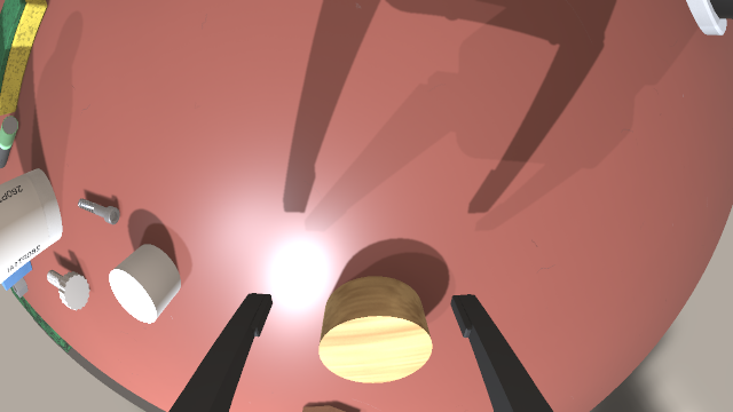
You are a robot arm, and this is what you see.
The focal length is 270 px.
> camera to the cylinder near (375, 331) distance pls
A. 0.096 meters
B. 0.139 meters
A
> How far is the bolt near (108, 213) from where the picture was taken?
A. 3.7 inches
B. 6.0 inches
A
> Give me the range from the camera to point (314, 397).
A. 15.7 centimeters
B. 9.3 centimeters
A
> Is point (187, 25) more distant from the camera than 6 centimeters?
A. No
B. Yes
B
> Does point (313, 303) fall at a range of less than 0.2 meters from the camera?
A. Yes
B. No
A
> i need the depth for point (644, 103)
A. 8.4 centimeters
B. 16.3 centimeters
A
